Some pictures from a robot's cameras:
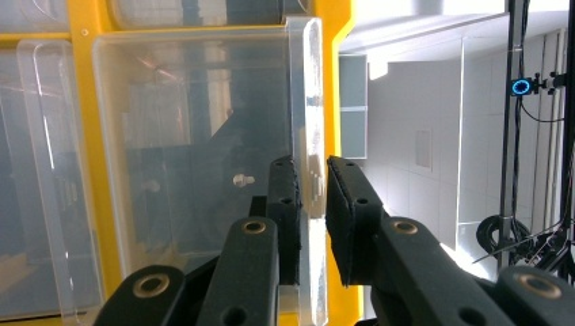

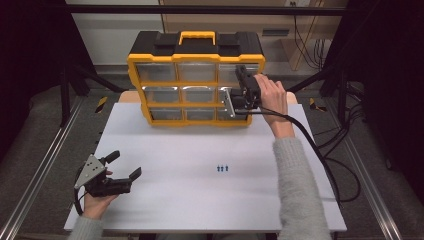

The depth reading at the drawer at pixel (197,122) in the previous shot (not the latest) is 0.3 feet.
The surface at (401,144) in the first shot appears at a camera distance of 8.3 feet.
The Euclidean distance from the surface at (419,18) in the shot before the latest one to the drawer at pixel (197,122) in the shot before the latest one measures 5.3 feet.
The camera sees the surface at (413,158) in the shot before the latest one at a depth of 7.9 feet.
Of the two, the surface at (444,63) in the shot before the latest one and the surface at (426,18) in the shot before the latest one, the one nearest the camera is the surface at (426,18) in the shot before the latest one.
